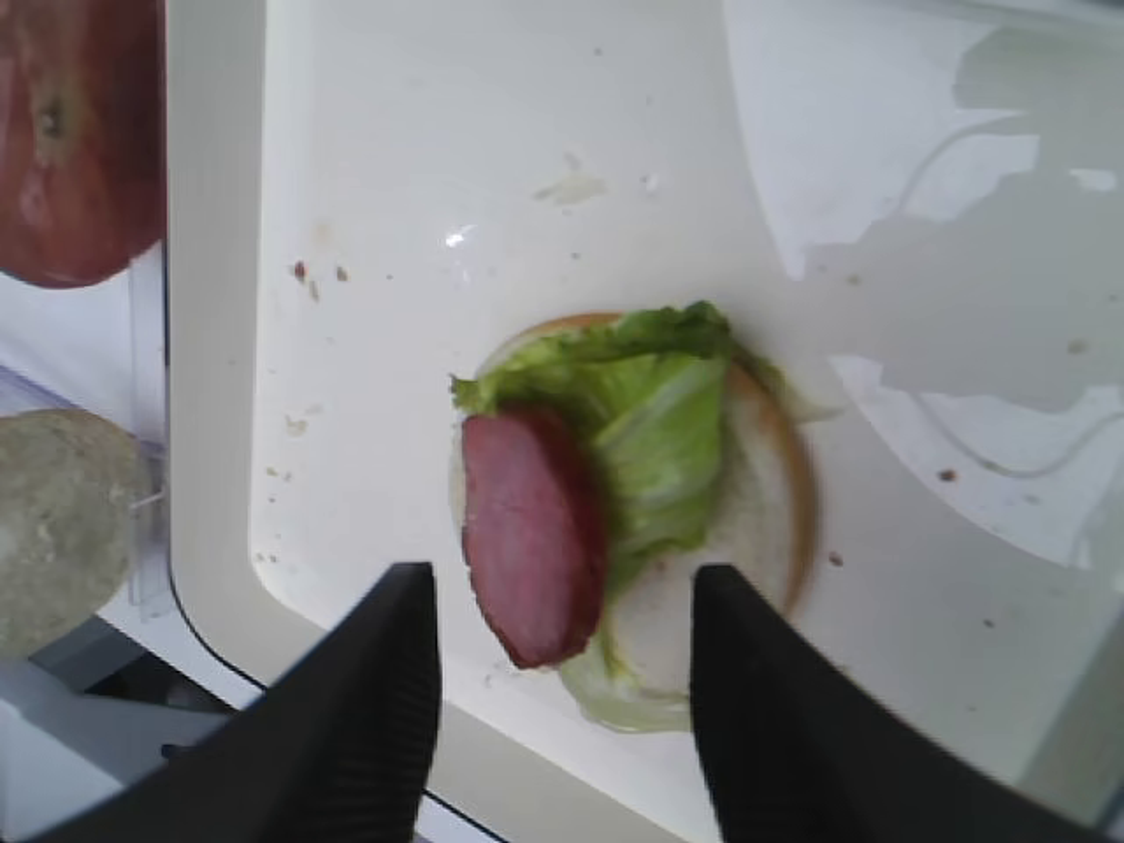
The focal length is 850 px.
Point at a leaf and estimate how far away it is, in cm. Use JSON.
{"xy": [659, 413], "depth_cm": 16.5}
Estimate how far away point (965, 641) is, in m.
0.18
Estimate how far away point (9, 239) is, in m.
0.22
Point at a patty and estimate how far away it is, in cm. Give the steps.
Position in the image: (531, 533)
Edge pixels: (534, 408), (534, 668)
Apparent size = 668 - 408 = 260 px
Real size ~ 5.7 cm
Distance from the camera = focal length * real size / apparent size = 850 * 5.7 / 260 = 18.6 cm
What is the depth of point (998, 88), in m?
0.15
